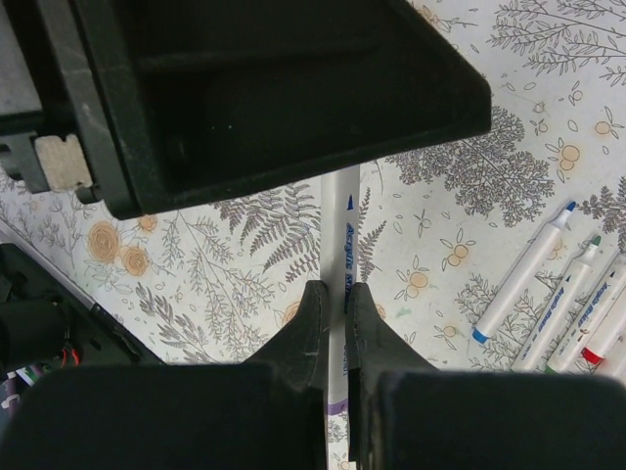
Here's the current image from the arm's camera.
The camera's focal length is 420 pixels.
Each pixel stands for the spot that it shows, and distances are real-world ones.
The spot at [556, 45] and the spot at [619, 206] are 4.4 inches apart.
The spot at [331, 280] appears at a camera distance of 5.5 inches.
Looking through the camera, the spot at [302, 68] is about 3.4 inches away.
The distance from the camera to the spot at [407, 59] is 3.6 inches.
